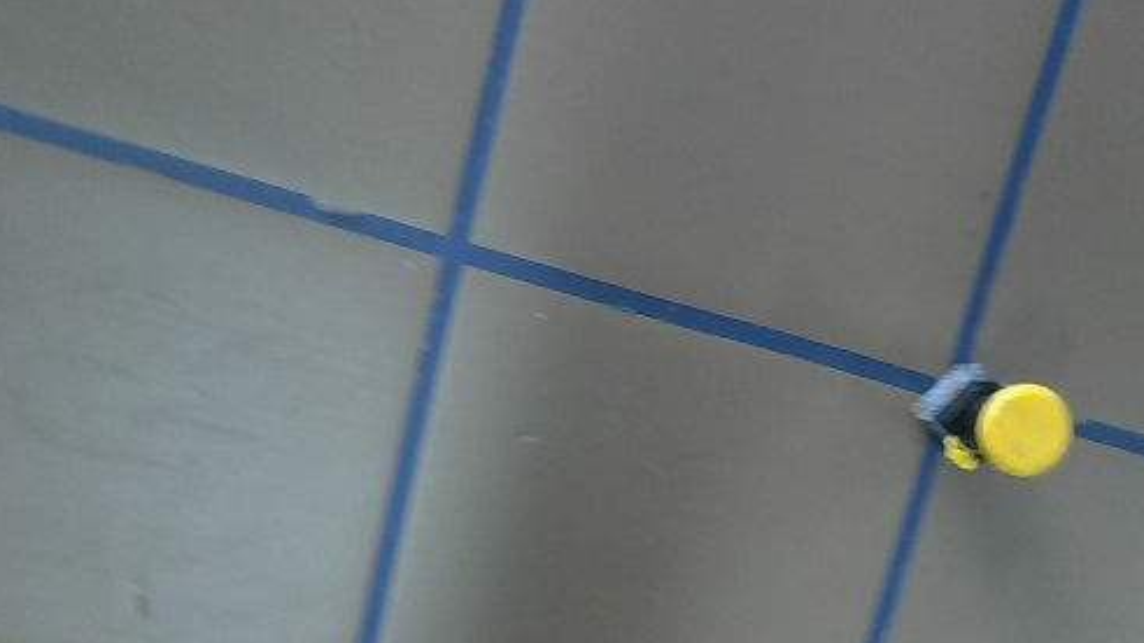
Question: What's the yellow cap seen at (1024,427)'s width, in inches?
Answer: My estimate is 1.5 inches.

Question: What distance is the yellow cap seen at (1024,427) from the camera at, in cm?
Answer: Around 44.1 centimeters.

